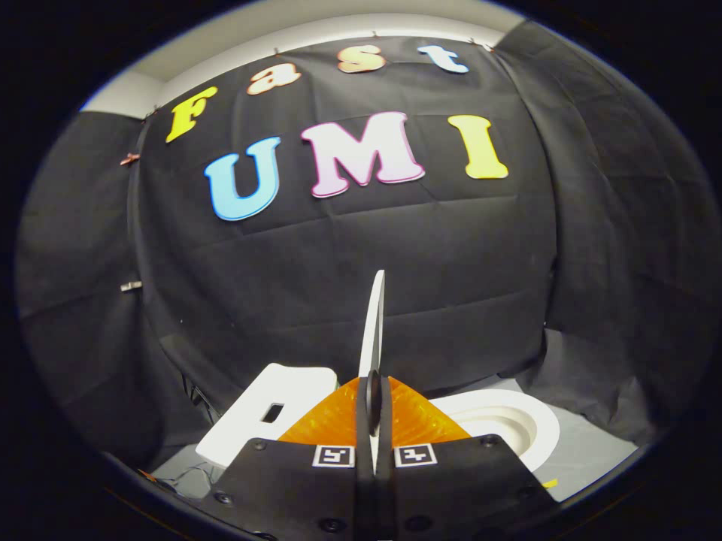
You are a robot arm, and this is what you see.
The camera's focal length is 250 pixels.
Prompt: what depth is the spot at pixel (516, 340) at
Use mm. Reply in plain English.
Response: Somewhere near 784 mm.

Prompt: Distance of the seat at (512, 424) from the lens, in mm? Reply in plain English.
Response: The camera is 344 mm from the seat at (512, 424).

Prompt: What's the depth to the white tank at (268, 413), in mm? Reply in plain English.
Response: Maybe 346 mm.

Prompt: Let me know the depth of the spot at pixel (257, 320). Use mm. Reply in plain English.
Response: 812 mm, roughly.

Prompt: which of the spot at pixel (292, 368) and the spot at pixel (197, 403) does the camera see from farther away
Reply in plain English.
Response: The spot at pixel (197, 403) lies farther out.

